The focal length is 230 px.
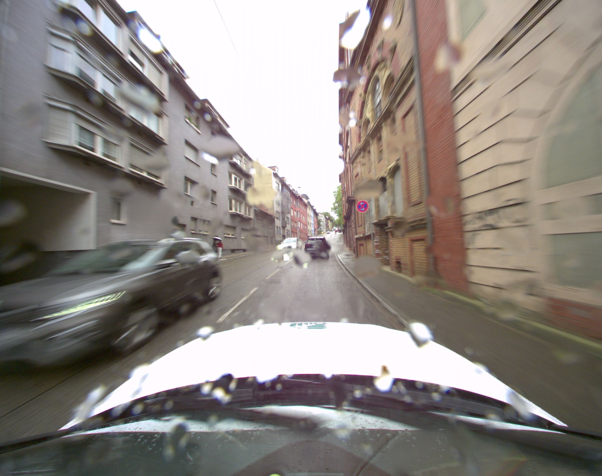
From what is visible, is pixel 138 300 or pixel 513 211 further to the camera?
pixel 513 211

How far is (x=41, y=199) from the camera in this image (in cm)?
967

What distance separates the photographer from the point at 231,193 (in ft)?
79.0

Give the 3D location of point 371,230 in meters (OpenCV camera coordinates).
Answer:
(3.42, -0.32, 11.61)

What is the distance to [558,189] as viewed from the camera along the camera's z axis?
3124 mm

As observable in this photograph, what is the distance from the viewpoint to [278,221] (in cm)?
4148

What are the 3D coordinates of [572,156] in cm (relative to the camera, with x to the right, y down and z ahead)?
(350, -104, 295)

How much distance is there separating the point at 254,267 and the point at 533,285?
10661mm

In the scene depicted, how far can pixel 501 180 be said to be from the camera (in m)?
3.99

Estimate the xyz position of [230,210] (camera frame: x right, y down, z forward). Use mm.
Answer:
(-7870, -2680, 23559)

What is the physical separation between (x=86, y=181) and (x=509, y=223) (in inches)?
546

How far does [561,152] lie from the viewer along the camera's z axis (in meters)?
3.08

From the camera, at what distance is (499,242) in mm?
4066

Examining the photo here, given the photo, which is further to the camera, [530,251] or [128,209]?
[128,209]

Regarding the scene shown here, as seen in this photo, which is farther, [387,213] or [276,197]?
[276,197]

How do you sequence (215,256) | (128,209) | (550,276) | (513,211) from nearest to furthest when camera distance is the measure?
(550,276) < (513,211) < (215,256) < (128,209)

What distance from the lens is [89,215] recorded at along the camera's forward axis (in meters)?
9.53

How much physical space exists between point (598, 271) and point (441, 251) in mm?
2955

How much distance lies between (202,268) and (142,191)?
33.7 feet

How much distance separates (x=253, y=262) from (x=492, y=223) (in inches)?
524

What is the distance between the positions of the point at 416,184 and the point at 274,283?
215 inches

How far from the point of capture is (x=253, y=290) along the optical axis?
669 cm

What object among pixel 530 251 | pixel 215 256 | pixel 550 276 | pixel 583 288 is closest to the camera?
pixel 583 288
